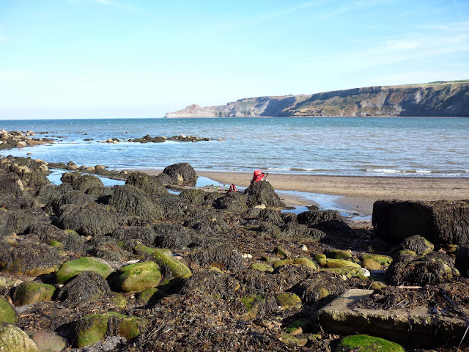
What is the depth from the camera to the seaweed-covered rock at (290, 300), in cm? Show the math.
Edges: (276, 301), (300, 299)
True size across the view ≈ 36.6 cm
Size in the image = √((300 - 276)² + (301 - 299)²) = 24 px
Focal length ≈ 420 px
Distance = focal length · true size / size in the image = 420 · 36.6 / 24 = 640.5 cm
